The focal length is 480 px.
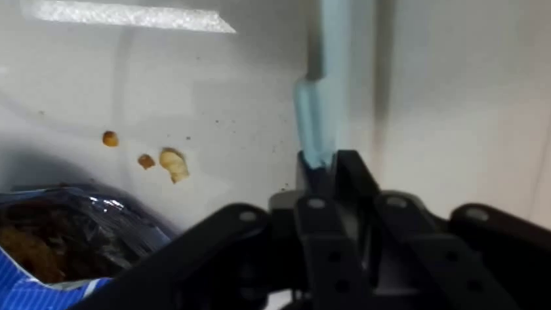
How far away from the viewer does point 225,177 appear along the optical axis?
239 millimetres

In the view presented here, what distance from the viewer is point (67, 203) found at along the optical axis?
0.24 m

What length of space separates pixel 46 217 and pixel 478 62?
0.695ft

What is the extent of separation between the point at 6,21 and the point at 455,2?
0.19 meters

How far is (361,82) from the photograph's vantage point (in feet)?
0.69

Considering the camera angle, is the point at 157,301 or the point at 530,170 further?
the point at 530,170

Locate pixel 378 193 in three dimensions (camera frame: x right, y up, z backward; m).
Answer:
(0.029, -0.011, -0.138)

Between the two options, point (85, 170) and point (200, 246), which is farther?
point (85, 170)

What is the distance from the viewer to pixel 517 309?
0.09 m

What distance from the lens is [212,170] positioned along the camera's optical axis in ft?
0.78

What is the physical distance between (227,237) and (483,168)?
0.16 meters

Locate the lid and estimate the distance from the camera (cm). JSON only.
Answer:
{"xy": [479, 77], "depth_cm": 20.9}

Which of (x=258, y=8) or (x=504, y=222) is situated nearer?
(x=504, y=222)

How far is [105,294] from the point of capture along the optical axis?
92mm

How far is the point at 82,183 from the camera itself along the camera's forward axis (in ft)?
0.79

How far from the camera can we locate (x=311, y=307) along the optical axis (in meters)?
0.09

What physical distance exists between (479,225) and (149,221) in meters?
0.17

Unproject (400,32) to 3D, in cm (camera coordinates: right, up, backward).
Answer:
(5.0, 5.0, -19.8)
